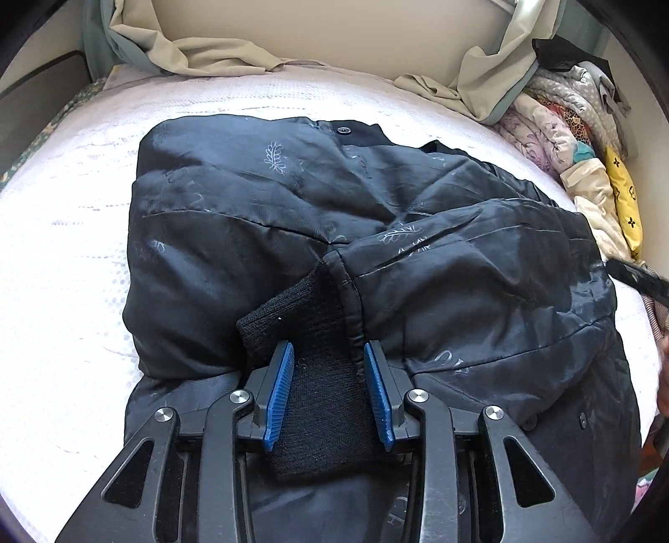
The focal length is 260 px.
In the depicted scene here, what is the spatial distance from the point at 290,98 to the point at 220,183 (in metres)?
0.36

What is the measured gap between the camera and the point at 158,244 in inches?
4.11

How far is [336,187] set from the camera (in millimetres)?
156

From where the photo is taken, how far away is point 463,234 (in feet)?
0.44

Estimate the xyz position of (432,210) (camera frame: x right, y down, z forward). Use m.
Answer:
(0.075, -0.052, 0.164)

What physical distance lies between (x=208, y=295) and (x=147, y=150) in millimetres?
115

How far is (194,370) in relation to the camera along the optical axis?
0.340 feet

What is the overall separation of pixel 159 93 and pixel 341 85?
0.42m

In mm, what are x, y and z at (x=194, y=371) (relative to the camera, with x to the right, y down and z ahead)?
(-61, 41, 104)

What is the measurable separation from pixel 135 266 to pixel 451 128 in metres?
0.59

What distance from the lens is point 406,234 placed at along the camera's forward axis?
13.0 cm

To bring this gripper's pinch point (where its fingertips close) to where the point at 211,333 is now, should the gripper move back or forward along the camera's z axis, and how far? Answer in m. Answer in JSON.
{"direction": "back", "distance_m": 0.024}

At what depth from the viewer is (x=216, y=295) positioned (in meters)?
0.11

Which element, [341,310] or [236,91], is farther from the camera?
[236,91]

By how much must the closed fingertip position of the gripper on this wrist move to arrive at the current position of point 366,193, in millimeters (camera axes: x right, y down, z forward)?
(27, -95, 31)

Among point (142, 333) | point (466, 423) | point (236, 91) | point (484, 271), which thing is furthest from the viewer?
point (236, 91)

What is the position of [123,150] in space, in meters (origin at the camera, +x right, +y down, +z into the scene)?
(-0.274, -0.180, 0.231)

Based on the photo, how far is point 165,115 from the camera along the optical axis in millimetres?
292

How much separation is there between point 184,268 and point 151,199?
0.05 meters

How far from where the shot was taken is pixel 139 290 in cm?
10.0

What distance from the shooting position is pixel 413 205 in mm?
167

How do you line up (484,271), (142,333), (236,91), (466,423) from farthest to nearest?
(236,91) > (484,271) > (142,333) > (466,423)

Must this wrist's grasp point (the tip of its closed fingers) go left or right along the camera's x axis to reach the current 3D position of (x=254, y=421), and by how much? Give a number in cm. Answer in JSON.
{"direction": "left", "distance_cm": 2.2}

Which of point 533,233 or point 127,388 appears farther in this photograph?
point 533,233

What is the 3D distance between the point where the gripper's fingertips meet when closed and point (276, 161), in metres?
0.12

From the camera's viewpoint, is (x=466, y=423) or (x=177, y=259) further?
(x=177, y=259)

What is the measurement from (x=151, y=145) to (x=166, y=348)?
130mm
